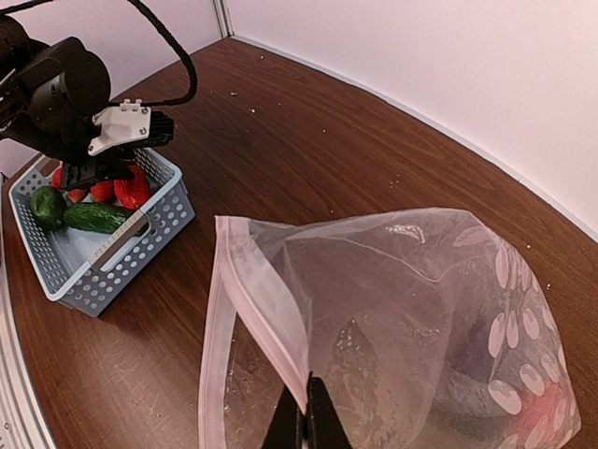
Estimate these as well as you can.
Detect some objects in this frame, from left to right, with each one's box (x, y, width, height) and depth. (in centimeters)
- gray plastic basket: [9, 149, 186, 168], 26.7 cm
- green cucumber: [30, 186, 37, 46], 37.1 cm
- green cucumber: [64, 203, 70, 31], 35.8 cm

